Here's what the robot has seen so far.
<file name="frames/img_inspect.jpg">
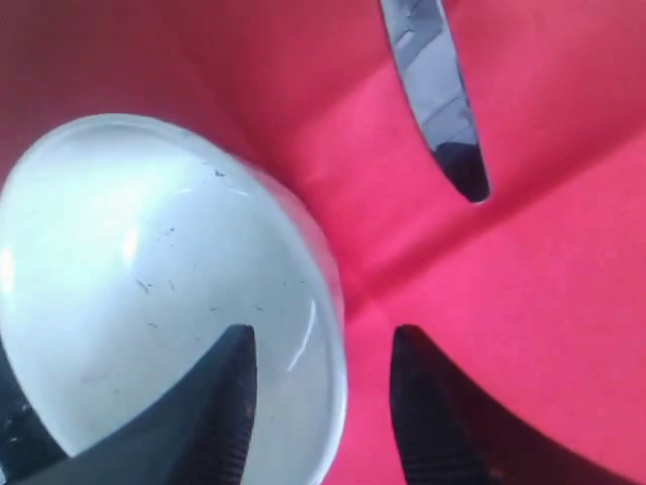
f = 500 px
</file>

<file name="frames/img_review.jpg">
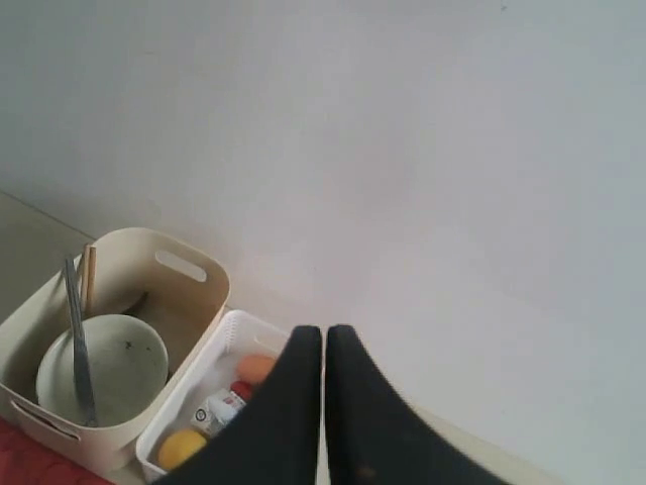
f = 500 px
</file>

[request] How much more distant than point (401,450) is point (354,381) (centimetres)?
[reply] 2.0 cm.
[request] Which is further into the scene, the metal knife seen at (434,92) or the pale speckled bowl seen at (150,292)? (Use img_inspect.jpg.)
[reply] The pale speckled bowl.
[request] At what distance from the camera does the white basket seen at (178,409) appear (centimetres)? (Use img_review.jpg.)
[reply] 60.5 cm.
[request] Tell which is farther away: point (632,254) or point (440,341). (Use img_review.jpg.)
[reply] Point (440,341).
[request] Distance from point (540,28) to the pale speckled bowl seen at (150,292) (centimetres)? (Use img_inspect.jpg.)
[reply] 16.1 cm.
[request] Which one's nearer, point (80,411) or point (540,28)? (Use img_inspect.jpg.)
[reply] Point (540,28).
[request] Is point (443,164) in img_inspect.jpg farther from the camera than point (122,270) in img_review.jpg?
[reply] No.
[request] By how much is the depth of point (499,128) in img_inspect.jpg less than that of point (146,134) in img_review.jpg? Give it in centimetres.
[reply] 47.6 cm.
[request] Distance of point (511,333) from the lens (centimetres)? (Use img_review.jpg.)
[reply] 57.9 cm.
